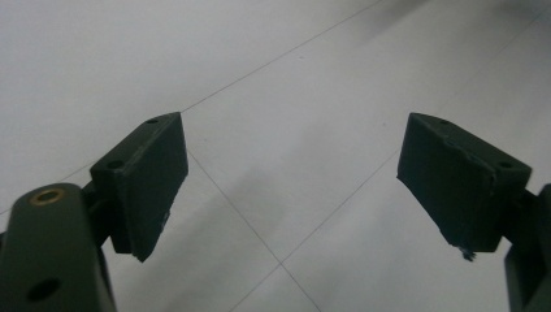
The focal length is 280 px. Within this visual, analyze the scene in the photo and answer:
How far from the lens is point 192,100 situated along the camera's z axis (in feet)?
0.516

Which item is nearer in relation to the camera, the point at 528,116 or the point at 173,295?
the point at 173,295

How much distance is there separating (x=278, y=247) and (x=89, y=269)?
0.089m

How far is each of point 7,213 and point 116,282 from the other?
5.6 centimetres

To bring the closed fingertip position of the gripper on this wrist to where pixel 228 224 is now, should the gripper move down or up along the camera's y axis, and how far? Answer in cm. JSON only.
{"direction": "down", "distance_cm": 3.6}

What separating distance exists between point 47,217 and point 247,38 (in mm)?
157

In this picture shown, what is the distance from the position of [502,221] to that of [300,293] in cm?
8.1

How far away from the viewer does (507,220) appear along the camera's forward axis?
0.225 ft

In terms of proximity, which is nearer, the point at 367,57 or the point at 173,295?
the point at 173,295

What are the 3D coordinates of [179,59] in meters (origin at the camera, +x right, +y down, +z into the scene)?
(-0.058, -0.058, 0.169)

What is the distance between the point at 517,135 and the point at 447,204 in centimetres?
14.9

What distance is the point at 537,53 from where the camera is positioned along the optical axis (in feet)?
0.721

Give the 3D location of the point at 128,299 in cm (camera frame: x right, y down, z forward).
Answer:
(-5.8, 5.7, 11.1)

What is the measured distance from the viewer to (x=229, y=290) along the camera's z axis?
0.385ft

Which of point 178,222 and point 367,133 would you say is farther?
point 367,133

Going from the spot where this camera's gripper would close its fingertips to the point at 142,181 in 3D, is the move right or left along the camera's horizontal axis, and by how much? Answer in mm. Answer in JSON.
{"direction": "left", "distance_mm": 40}

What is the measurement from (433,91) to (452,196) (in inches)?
5.28

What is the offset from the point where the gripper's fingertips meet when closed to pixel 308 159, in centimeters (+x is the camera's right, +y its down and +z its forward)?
(1.3, 0.6, 4.3)

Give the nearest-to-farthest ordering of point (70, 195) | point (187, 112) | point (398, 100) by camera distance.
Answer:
point (70, 195) → point (187, 112) → point (398, 100)

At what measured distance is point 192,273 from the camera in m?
0.118

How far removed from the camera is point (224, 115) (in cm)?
15.6

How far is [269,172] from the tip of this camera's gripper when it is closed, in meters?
0.040

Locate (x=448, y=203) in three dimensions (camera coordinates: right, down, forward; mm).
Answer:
(49, 13, 79)

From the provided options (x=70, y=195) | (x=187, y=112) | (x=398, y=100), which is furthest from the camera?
(x=398, y=100)

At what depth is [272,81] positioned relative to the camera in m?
0.171

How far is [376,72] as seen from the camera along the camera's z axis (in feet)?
0.614

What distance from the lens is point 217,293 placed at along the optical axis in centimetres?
11.6
